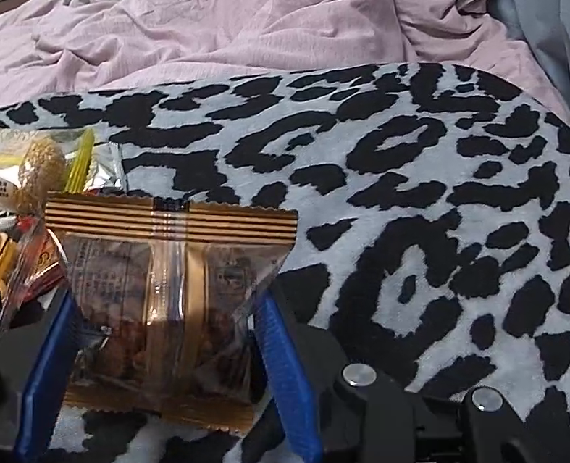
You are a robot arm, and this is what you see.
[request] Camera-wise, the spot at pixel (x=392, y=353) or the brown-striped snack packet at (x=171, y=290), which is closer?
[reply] the brown-striped snack packet at (x=171, y=290)
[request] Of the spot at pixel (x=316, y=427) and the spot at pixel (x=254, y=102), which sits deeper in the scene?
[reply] the spot at pixel (x=254, y=102)
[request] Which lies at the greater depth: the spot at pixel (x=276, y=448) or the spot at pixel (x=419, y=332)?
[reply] the spot at pixel (x=419, y=332)
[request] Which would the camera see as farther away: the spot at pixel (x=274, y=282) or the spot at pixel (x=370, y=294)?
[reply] the spot at pixel (x=370, y=294)
